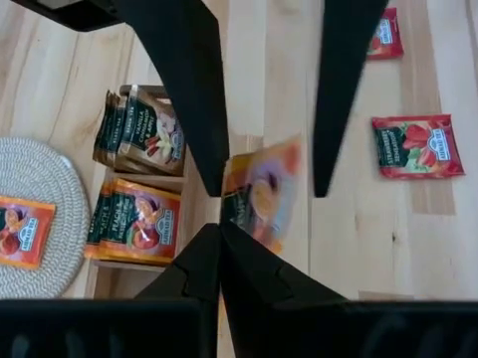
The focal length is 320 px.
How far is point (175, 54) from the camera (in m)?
0.094
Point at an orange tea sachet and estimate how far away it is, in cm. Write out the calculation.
Location: (13, 229)
Opposite edges: (5, 263), (17, 199)
Apparent span = sqrt((17 - 5)^2 + (263 - 199)^2) = 65 px
Physical span: about 6.4 cm
Depth = focal length * physical span / apparent span = 320 * 6.4 / 65 = 31.5 cm
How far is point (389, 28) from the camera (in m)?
0.350
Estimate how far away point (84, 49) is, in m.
0.389
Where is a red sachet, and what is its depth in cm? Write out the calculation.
Location: (418, 153)
Opposite edges: (378, 149), (455, 145)
Apparent span = sqrt((455 - 378)^2 + (149 - 145)^2) = 77 px
Physical span: about 7.2 cm
Depth = focal length * physical span / apparent span = 320 * 7.2 / 77 = 29.9 cm
